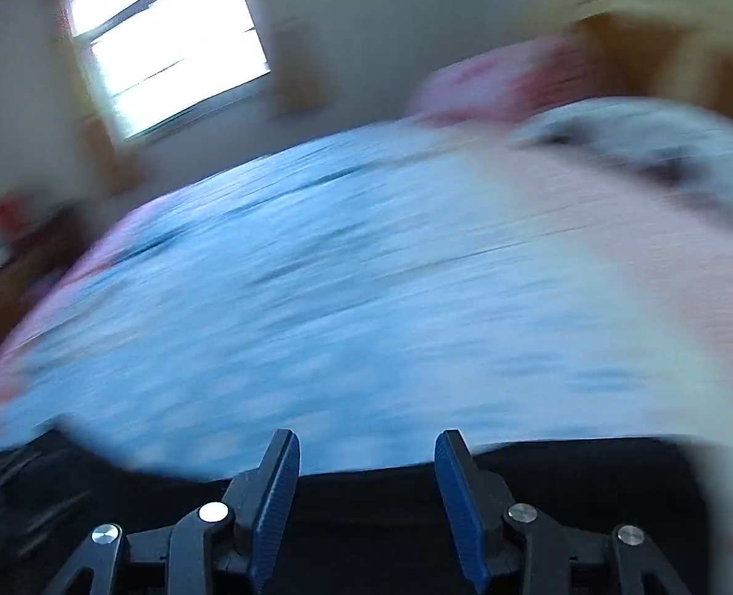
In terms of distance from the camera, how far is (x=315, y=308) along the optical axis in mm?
448

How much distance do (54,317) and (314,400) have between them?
0.839m

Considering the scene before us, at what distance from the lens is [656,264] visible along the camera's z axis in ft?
1.043

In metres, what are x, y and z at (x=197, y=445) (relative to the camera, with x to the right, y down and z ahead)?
(-0.161, 0.137, 0.313)

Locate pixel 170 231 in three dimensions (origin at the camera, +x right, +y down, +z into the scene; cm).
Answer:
(-54.3, -19.8, 95.0)

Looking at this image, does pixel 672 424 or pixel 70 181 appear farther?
pixel 70 181

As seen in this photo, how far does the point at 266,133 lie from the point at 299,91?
361mm

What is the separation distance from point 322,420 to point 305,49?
220.6cm

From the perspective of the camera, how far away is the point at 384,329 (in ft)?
1.221

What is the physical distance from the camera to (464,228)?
521 mm

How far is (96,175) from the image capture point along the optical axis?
2.105m

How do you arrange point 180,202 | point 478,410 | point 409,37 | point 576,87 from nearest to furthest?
point 478,410, point 576,87, point 180,202, point 409,37

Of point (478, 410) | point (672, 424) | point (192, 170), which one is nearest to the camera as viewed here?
point (672, 424)

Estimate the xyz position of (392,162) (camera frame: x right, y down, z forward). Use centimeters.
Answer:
(6.2, -32.6, 86.7)

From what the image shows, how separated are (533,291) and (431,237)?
0.672ft

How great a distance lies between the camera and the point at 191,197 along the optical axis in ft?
4.136

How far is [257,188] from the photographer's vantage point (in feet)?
3.370

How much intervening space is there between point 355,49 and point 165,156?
1386mm

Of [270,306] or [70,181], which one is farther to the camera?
[70,181]

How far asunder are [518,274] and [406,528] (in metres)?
0.294

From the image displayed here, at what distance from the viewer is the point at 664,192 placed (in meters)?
0.460

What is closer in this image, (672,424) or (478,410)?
(672,424)

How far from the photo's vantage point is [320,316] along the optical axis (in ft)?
1.416
